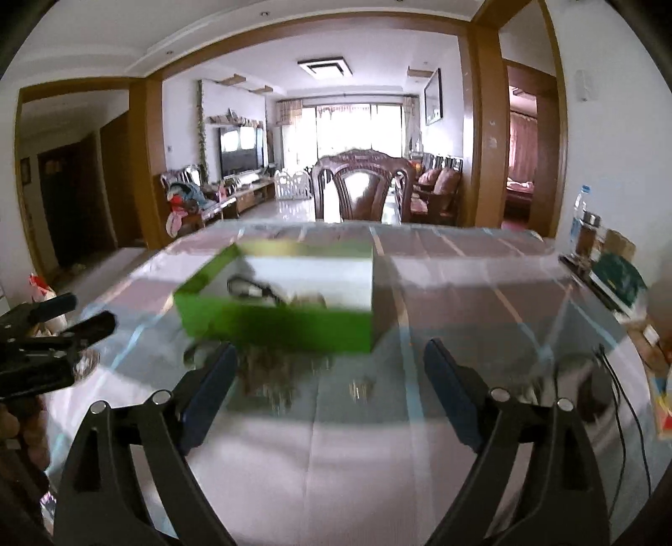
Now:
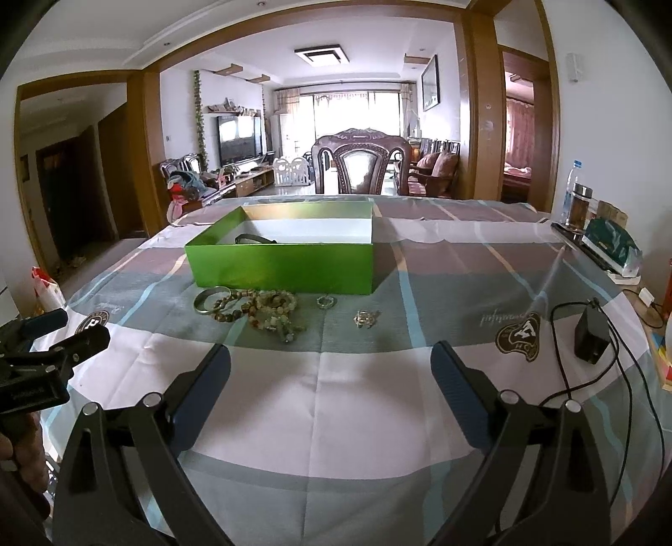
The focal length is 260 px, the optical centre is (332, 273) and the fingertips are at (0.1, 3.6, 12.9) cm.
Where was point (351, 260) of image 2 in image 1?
[348, 321]
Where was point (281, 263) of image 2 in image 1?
[273, 323]
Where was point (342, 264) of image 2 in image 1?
[339, 325]
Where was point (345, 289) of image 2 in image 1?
[342, 348]
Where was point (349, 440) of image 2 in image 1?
[339, 519]
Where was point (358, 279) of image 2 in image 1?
[355, 341]
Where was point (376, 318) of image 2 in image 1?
[373, 386]
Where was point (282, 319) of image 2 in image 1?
[274, 387]
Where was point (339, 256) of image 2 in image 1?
[336, 318]
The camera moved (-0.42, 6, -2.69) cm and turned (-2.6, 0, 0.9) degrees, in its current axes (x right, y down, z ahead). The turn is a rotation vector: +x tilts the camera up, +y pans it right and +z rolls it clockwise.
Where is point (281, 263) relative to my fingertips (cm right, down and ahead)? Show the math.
Match in image 1: (273, 323)
Lens distortion: small
Without the rotation = (273, 323) rotated by (2.6, 0, -0.9) degrees = (274, 312)
Shift in y = 312 - 263 = 49 px
Pixels from centre = 312 - 273 = 39 px
Depth = (focal length * move down - pixels from centre * move ahead) / shift = (260 * 6 - 39 * (-2.69)) / 49 = (1560 - (-104.91)) / 49 = 1664.91 / 49 = 34.0 cm
Right of the camera: about -6.8 cm
Down from the camera: about -1.3 cm
From the fingertips = (right, down, depth) - fingertips = (-6.8, -1.3, 34.0) - (0.1, 3.6, 12.9) = (-6.9, -4.9, 21.1) cm
Between the fingers? no
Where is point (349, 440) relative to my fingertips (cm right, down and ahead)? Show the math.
Match in image 1: (339, 519)
Lens distortion: too large to triangulate
Depth by eye: about 17.4 cm
Right of the camera: about 1.3 cm
Down from the camera: about 13.2 cm
From the fingertips = (right, down, depth) - fingertips = (1.3, 13.2, 17.4) - (0.1, 3.6, 12.9) = (1.2, 9.6, 4.5) cm
Between the fingers? no
